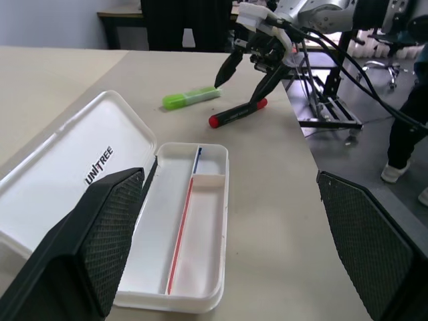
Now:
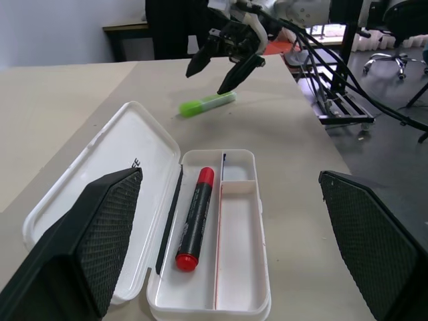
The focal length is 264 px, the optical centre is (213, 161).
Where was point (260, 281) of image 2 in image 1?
[215, 271]
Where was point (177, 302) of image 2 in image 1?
[134, 287]
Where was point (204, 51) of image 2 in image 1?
moved
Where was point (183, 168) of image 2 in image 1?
[158, 159]
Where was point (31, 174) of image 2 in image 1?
[6, 155]
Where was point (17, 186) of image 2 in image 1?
out of view
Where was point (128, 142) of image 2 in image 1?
[102, 129]
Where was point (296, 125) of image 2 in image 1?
[275, 125]
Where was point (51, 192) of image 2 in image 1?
[13, 173]
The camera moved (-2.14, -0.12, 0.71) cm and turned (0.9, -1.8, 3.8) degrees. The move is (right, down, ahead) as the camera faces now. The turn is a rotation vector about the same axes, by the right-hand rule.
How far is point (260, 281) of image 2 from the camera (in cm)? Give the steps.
Match in image 1: (215, 271)
Lens distortion: small
Corrected for the turn = (215, 271) rotated by (-0.9, 1.8, -3.8) degrees = (231, 275)
Shift in x = 231 − 260 = -29 px
Pixels from centre = 231 − 213 = 18 px
Depth = (focal length × move right − pixels from centre × move ahead) ÷ shift = (264 × (-2.14) − 18 × 0.71) ÷ (-29) = (-564.96 − 12.78) ÷ (-29) = -577.74 ÷ (-29) = 19.9 cm
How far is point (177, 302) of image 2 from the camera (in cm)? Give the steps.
Match in image 1: (134, 287)
Lens distortion: small
Corrected for the turn = (134, 287) rotated by (-0.9, 1.8, -3.8) degrees = (151, 296)
Shift in x = 151 − 177 = -26 px
Pixels from centre = 151 − 213 = -62 px
Depth = (focal length × move right − pixels from centre × move ahead) ÷ shift = (264 × (-2.14) − (-62) × 0.71) ÷ (-26) = (-564.96 − (-44.02)) ÷ (-26) = -520.94 ÷ (-26) = 20.0 cm
